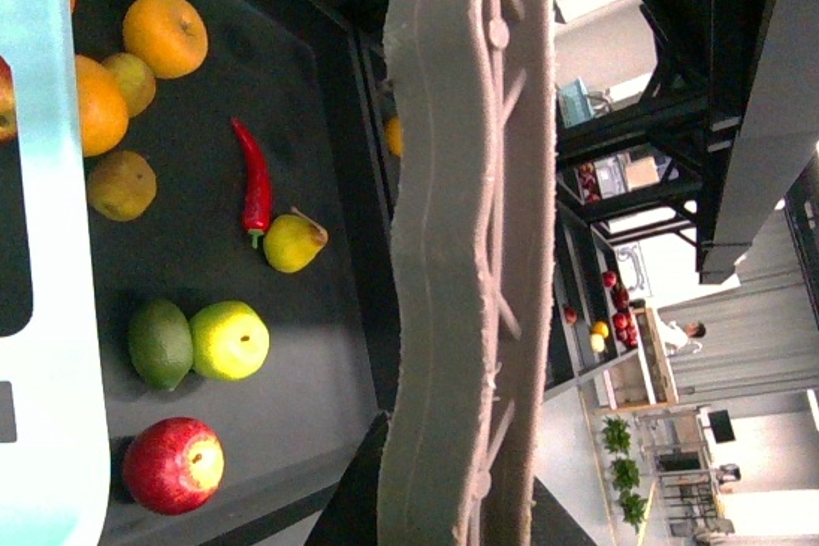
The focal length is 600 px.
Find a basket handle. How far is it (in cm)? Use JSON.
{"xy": [458, 317], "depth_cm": 6.3}
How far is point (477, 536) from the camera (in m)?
0.064
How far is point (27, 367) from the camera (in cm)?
22.0
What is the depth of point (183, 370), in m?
0.530
